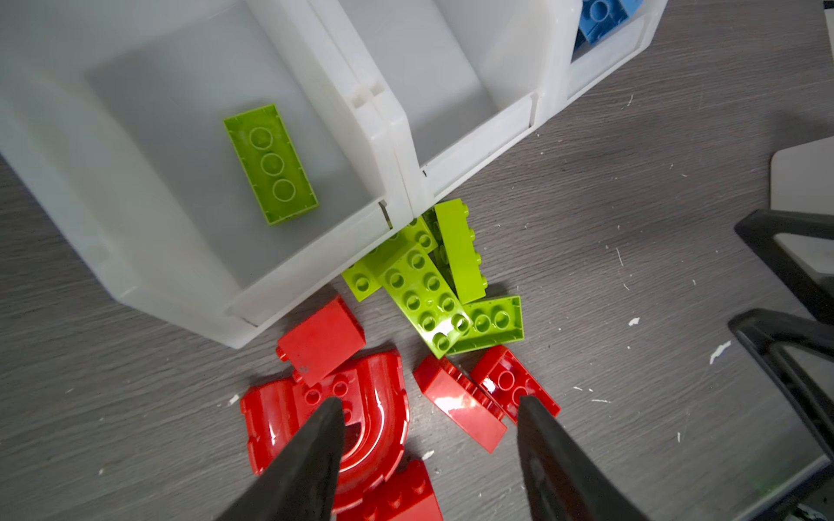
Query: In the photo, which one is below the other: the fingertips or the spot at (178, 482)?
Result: the spot at (178, 482)
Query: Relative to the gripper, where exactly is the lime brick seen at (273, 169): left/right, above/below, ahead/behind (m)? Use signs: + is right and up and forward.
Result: (-0.093, +0.048, +0.122)
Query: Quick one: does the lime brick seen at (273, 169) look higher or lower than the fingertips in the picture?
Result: higher
